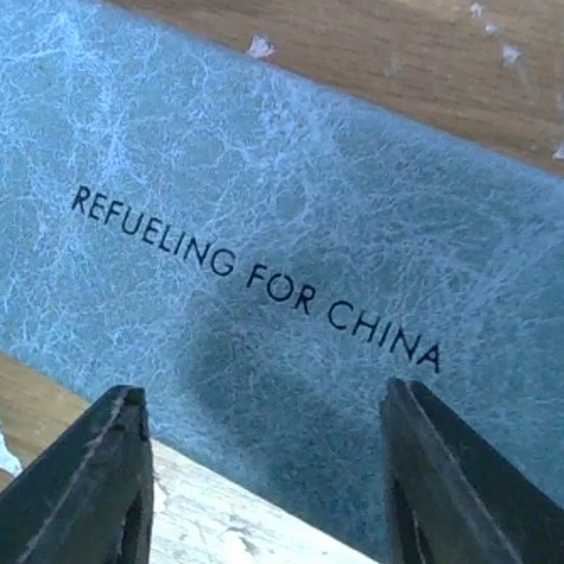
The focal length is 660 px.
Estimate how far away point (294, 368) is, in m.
0.10
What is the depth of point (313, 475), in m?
0.10
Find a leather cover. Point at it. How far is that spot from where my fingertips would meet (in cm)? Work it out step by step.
Where the fingertips would meet: pixel (266, 420), depth: about 9.6 cm
Leather cover: pixel (134, 203), depth: about 11.1 cm
Ahead = object depth - fingertip depth = 11.1 - 9.6 = 1.5 cm
Right of the fingertips: about -2.2 cm
Down from the fingertips: about -3.1 cm
Distance = sqrt(ahead^2 + right^2 + down^2) = sqrt(1.5^2 + (-2.2)^2 + (-3.1)^2) = 4.1 cm
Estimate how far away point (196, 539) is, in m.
0.14
